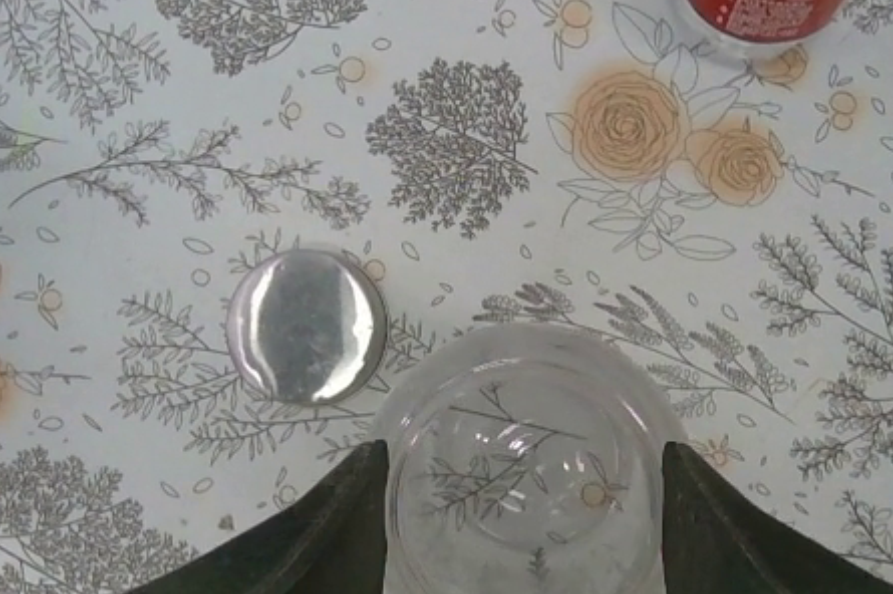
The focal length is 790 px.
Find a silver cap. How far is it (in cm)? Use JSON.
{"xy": [306, 312], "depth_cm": 26.8}
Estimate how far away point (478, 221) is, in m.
0.273
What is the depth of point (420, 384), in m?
0.162
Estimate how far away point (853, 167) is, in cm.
26.8
